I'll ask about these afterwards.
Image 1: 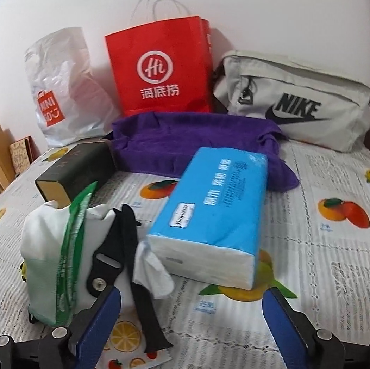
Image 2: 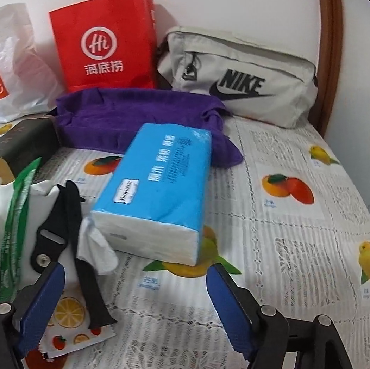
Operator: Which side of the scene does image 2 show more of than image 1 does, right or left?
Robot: right
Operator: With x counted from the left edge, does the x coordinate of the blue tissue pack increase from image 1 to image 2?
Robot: no
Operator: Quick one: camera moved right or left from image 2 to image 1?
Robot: left
